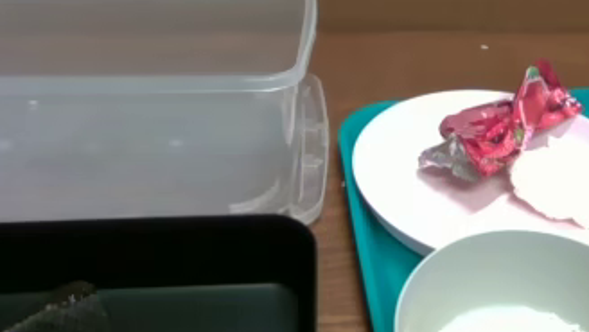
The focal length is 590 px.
- Based on this photo, what's the distance between the surface at (516, 56) and the surface at (232, 56)? Use m. Number only.
= 0.270
- Does the surface at (232, 56) lie farther from the camera than the surface at (236, 201)?
= yep
- i need the depth for the surface at (385, 52)
Use m. Number only.
= 0.553
- how far between the surface at (130, 47) and the surface at (236, 201)
Use m. Number only.
= 0.188
- The surface at (552, 221) and the surface at (130, 47): which one is nearer to the camera?
= surface at (552, 221)
- Give the depth of the surface at (516, 56) relative to the camera. Use m. Number only.
= 0.536
- Say how far the surface at (552, 221) is from the surface at (187, 275). Use m. Number only.
= 0.212
- For this image, determine the depth of the surface at (187, 275). Use m. Number only.
= 0.325
